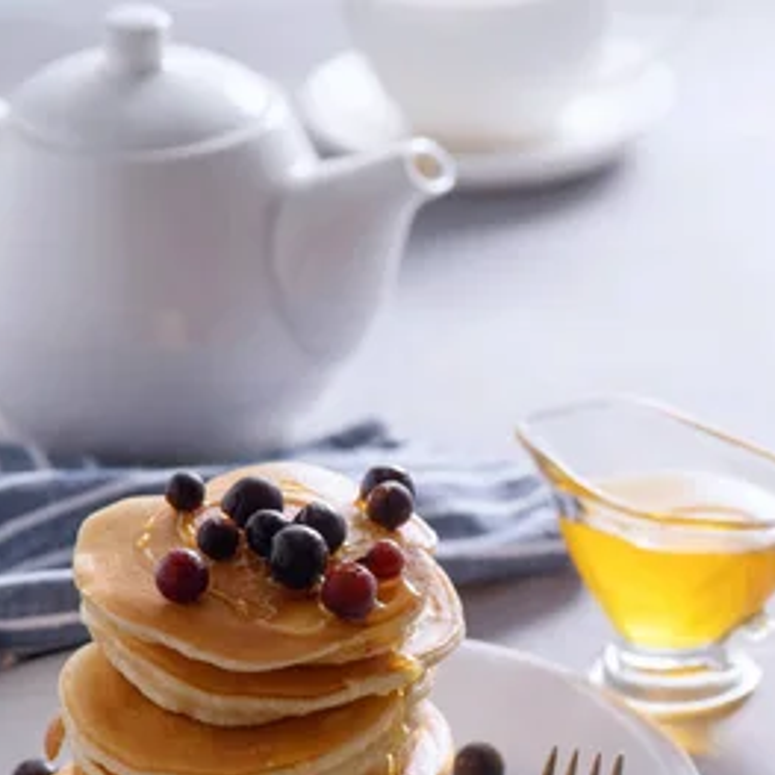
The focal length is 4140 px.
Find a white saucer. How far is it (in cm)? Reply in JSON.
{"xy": [508, 166], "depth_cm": 153.2}
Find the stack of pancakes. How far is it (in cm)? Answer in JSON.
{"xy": [246, 749], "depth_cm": 98.0}
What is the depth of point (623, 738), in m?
1.11
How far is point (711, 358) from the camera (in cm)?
140.7
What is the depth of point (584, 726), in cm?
111.7
